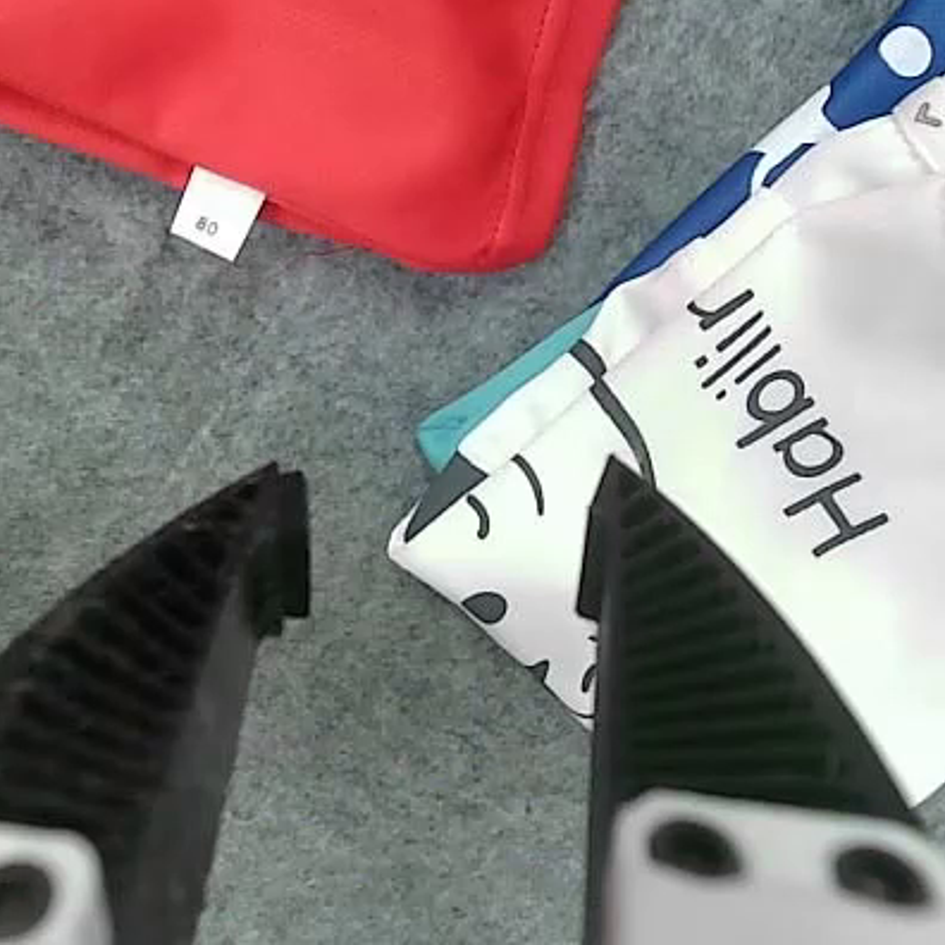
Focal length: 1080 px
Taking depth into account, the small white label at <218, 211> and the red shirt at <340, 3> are 4.9 cm apart.
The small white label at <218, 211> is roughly 1.5 cm across.
